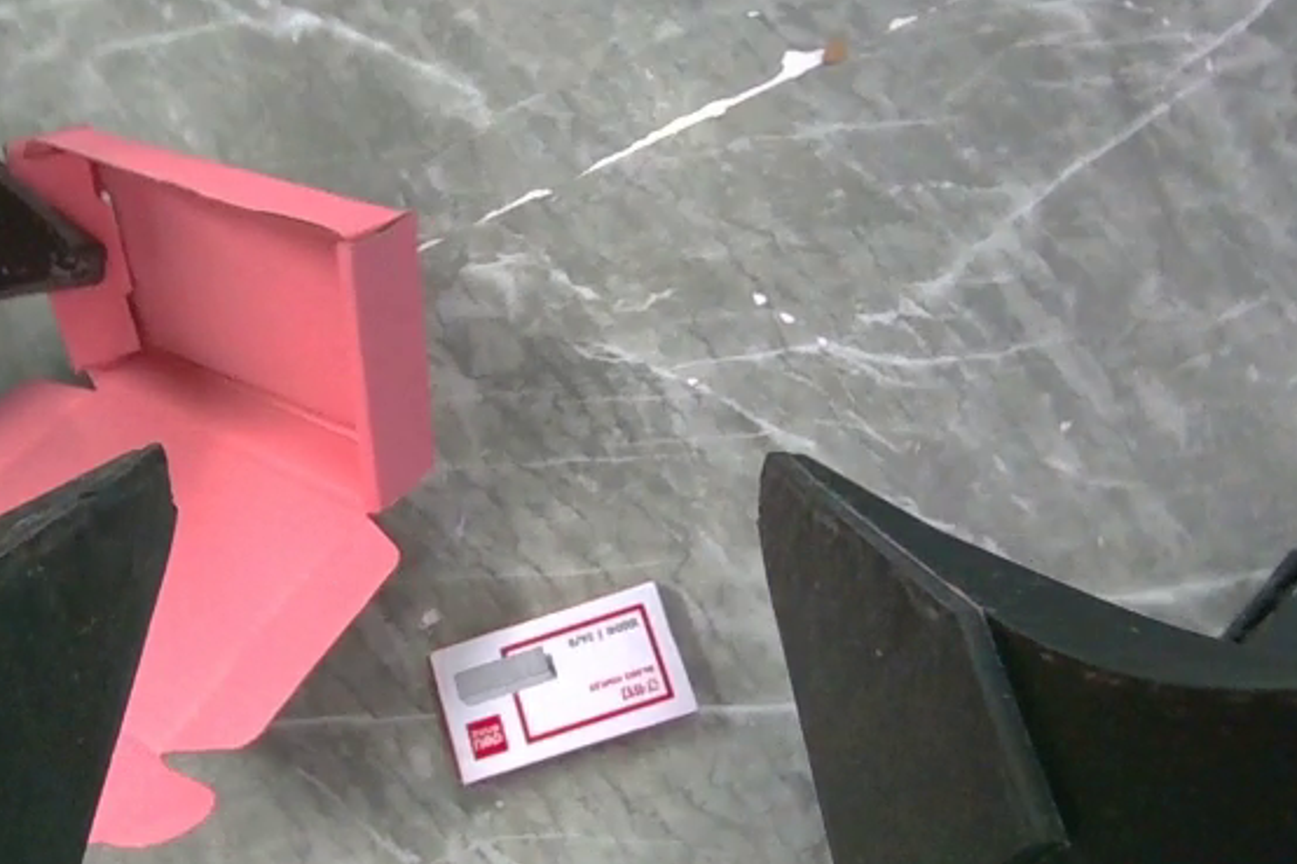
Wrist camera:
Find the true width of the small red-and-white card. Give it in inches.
About 1.4 inches.
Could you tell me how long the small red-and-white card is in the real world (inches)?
Roughly 2.7 inches at its longest.
